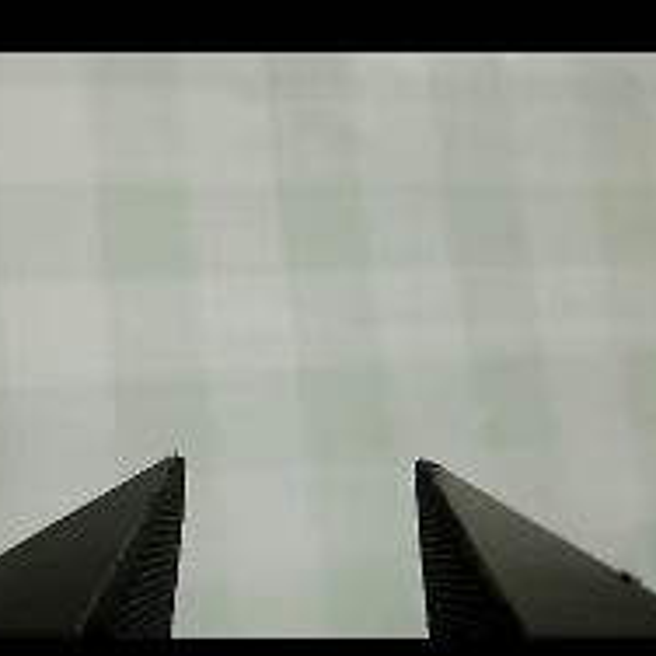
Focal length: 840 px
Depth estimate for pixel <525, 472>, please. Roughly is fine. 364mm
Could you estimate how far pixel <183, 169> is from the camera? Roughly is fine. 351mm
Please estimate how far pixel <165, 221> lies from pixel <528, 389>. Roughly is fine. 173mm
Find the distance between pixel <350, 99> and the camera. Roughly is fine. 377mm
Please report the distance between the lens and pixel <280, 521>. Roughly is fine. 334mm
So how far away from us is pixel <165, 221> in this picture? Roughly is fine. 346mm
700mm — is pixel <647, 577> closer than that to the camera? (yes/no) yes
